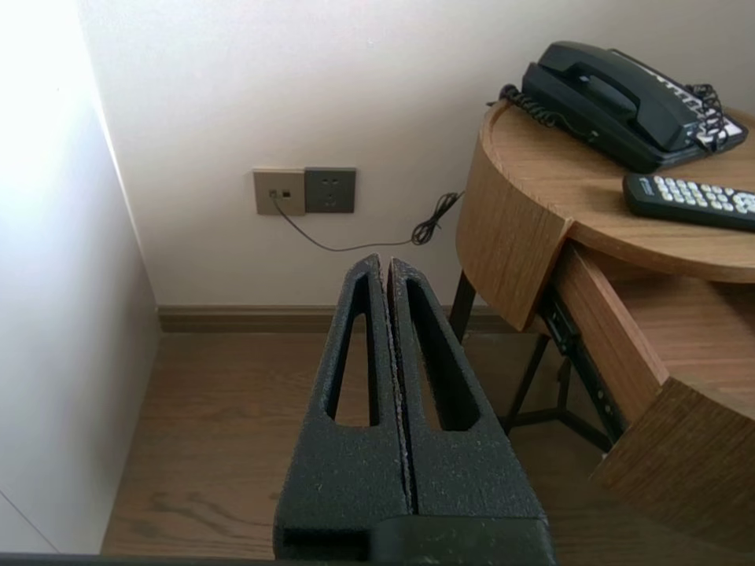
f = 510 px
Which half of the photo should I crop off to remove the black telephone, left or right?
right
Suppose a robot must pull the remote, not push it, so it lines up with the image centre. Which side of the remote should the gripper hold, right or left?
left
If one person said the wall socket is left of the black telephone and another said the black telephone is left of the wall socket, which claim would be right, the second claim or the first claim?
the first claim
After a 180-degree roll of the camera about its lens axis, is the wall socket pictured to the left or right of the remote?
right
If the camera faces along -z, as in OpenGL, which would have the larger z coordinate, the black telephone or the wall socket?
the black telephone
